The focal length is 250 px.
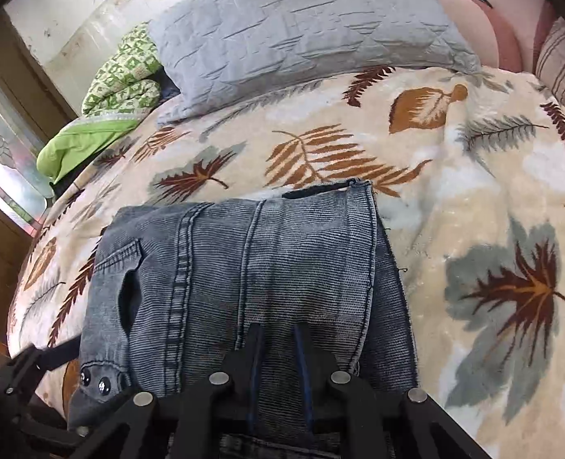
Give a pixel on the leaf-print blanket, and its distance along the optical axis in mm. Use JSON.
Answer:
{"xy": [476, 204], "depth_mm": 126}

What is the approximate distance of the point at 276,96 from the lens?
38.8 cm

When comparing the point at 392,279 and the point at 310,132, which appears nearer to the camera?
the point at 392,279

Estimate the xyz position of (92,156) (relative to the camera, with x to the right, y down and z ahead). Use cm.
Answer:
(-50.0, -21.7, 51.0)

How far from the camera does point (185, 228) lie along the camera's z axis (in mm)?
151

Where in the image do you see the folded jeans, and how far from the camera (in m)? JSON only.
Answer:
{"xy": [256, 286], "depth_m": 0.127}

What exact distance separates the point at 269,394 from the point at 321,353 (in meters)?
0.04

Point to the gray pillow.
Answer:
[305,37]

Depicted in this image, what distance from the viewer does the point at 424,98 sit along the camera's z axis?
27.8 centimetres

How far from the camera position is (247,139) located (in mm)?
316

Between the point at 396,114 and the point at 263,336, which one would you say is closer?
the point at 263,336

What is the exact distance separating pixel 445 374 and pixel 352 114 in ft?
0.96

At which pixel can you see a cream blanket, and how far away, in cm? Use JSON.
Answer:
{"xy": [435, 172], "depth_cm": 16.6}

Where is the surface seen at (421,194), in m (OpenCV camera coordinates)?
(0.110, -0.031, 0.176)

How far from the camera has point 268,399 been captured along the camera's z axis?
0.10 m

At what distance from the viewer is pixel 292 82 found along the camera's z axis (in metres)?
0.39

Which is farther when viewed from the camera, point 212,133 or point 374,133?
point 212,133

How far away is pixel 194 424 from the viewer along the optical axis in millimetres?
48

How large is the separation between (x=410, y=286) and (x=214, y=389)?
120 millimetres

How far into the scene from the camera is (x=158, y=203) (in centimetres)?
28.8

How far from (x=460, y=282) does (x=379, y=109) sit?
0.25 m
